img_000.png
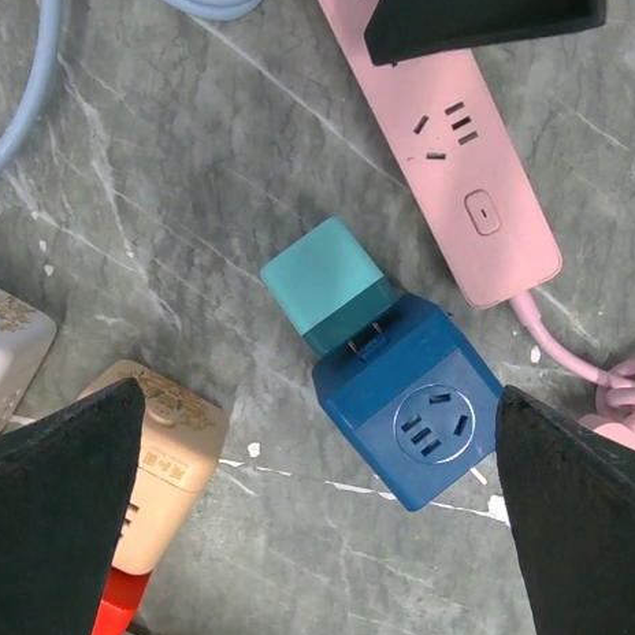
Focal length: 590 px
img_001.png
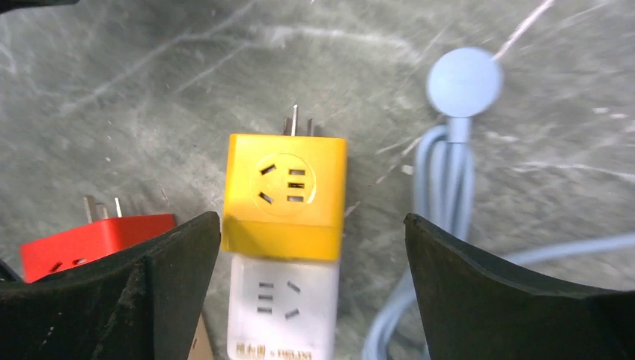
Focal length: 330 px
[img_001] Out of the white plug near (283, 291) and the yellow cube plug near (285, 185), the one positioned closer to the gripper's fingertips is the yellow cube plug.
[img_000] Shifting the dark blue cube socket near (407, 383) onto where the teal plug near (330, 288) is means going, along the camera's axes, 29 millimeters to the left, 36 millimeters up and 18 millimeters forward.
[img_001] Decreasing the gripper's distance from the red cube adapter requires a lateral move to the left.
